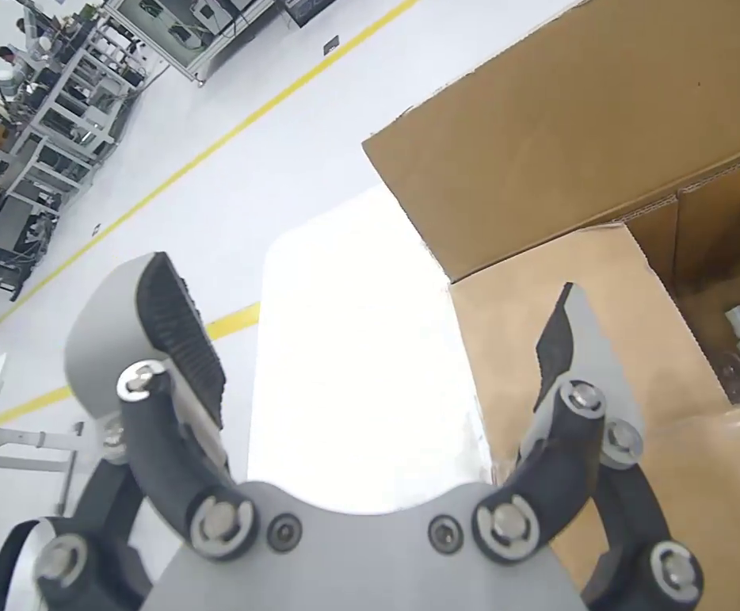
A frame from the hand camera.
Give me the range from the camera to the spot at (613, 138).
Approx. 21.6 cm.
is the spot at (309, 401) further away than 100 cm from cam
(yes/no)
No.
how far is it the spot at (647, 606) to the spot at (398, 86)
Approx. 188.6 cm.
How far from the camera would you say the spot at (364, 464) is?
Approx. 44.0 cm.
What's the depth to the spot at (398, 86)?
Approx. 163.3 cm.
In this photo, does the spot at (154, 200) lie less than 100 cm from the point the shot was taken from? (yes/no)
No.
